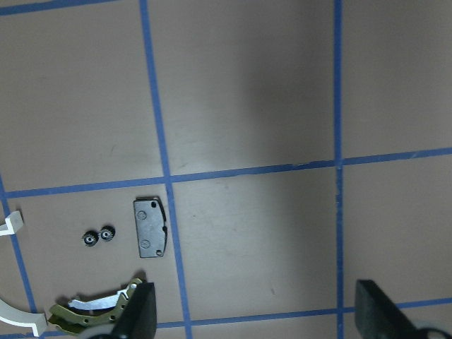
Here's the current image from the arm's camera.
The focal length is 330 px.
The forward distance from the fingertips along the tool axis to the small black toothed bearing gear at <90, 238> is 32 cm.
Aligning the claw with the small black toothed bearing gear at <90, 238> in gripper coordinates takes 22 cm to the left and 8 cm down.
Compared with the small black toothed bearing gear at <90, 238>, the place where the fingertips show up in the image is lower.
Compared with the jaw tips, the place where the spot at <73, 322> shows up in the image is lower.
